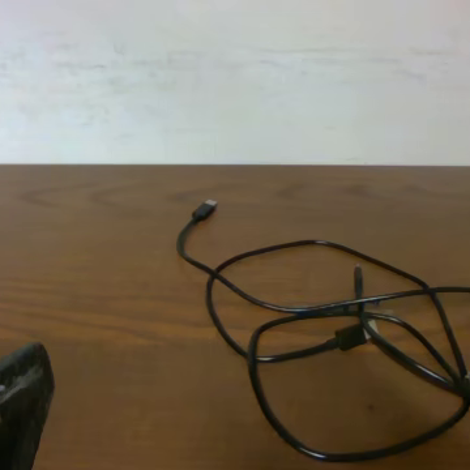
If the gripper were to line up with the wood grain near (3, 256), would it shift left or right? It's left for the wood grain near (3, 256).
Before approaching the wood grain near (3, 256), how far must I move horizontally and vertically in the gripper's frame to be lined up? It's 25.9 cm to the left and 12.8 cm down in the gripper's frame.
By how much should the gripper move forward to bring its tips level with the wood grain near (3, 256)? 30.6 cm more.
